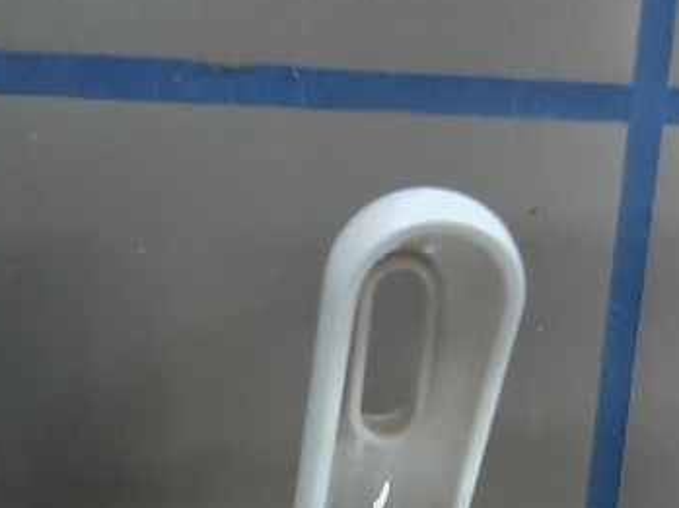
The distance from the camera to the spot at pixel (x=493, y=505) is 252 millimetres.
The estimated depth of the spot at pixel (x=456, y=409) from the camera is 245 millimetres.
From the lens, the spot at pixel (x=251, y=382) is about 235 millimetres away.
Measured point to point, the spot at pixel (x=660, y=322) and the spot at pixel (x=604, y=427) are 33 millimetres apart.
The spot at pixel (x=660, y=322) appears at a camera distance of 251 millimetres.
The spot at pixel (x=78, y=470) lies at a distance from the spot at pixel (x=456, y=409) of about 101 millimetres.
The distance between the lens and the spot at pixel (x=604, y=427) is 254 millimetres.
